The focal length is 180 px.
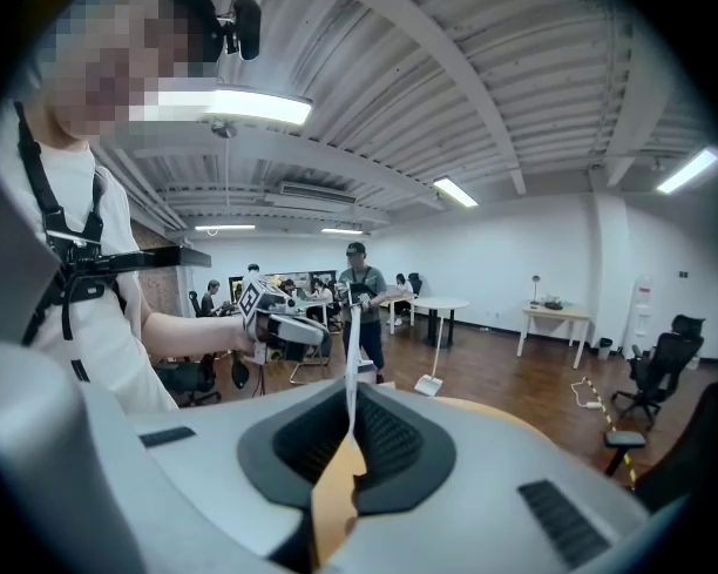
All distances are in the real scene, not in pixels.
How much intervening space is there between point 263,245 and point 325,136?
3965 mm

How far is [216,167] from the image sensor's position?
1.787 m

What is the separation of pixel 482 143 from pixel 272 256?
5508 mm

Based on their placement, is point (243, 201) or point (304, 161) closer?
point (304, 161)

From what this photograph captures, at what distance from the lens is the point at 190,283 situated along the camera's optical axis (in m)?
3.510

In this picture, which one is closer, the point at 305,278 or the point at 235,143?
the point at 235,143

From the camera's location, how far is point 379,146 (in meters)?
1.990

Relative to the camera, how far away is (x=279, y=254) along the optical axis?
16.784ft

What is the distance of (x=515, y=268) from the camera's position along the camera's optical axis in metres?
2.752

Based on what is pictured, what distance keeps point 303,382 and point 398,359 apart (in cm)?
144.3

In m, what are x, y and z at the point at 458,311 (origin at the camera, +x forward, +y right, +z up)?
(3.819, 2.320, -0.572)

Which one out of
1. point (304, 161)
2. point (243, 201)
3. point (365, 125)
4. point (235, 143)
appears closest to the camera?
point (235, 143)

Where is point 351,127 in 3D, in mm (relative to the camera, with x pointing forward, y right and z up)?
(1610, -69, 1824)

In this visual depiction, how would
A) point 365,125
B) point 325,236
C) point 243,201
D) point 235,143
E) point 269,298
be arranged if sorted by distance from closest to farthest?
point 269,298 → point 235,143 → point 365,125 → point 243,201 → point 325,236

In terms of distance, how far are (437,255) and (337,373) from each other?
3.468 metres

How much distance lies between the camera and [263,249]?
15.736ft

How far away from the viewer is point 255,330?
26.8 centimetres

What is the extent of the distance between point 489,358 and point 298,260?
216.52 inches

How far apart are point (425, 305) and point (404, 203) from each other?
9.635 feet

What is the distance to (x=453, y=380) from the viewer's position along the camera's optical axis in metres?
1.929

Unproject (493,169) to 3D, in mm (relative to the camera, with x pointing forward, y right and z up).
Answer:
(2242, 2269, 1962)

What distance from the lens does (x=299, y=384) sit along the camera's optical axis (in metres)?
2.016

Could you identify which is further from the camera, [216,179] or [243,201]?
[243,201]
